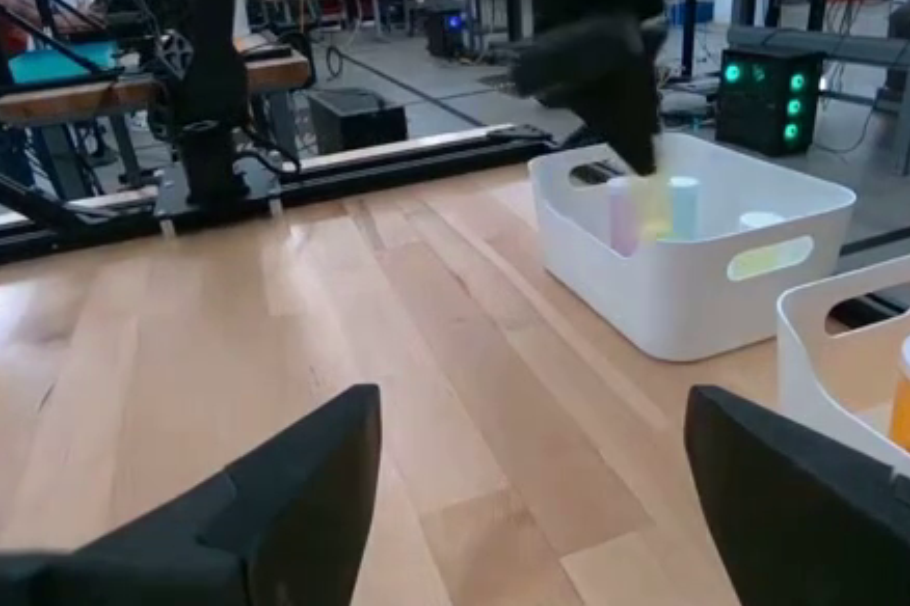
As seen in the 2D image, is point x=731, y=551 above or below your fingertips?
Below.
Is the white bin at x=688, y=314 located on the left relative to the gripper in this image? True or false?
False.
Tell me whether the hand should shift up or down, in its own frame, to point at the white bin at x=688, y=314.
Down.
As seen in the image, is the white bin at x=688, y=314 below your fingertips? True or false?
False.
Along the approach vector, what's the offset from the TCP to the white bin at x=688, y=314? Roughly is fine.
26cm.
